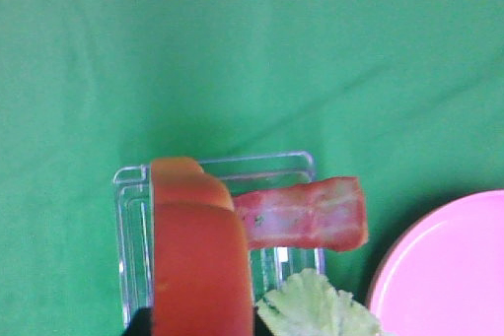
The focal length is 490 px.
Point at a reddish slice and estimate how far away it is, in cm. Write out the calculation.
Location: (320, 213)
Opposite edges: (296, 184), (307, 247)
Size in pixels = sqrt((307 - 296)^2 + (247 - 184)^2) = 64 px
True size ≈ 4.4 cm
Distance from the camera = focal length * true size / size in pixels = 490 * 4.4 / 64 = 33.7 cm
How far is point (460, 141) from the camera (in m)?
0.382
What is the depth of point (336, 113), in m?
0.371
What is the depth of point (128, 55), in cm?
35.2
